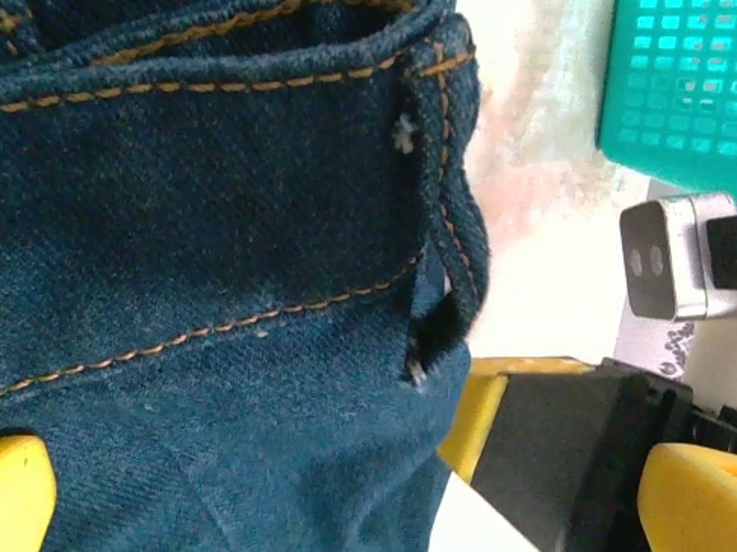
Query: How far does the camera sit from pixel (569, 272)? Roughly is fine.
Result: It's roughly 40 cm from the lens.
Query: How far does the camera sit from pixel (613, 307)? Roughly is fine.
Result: It's roughly 54 cm from the lens.
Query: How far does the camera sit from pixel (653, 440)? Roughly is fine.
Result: It's roughly 18 cm from the lens.
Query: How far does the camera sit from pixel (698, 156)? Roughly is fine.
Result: It's roughly 33 cm from the lens.
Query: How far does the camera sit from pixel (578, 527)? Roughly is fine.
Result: It's roughly 18 cm from the lens.
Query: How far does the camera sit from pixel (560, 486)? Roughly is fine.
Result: It's roughly 18 cm from the lens.
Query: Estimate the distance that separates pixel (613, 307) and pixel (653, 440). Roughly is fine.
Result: I'd say 38 cm.
